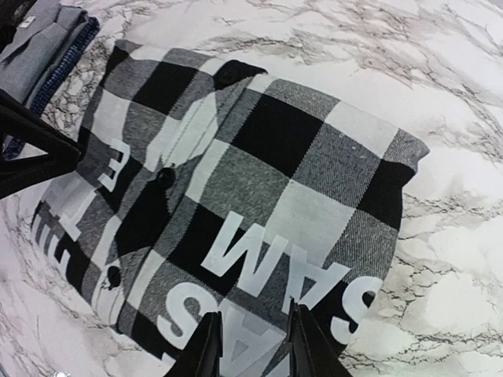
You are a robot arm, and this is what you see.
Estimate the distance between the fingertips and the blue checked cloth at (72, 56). I estimate 13.8 inches.
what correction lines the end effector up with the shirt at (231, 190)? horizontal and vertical You'd go 0.3 inches to the left and 0.9 inches up.
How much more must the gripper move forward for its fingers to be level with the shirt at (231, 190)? Estimated 2.6 inches.
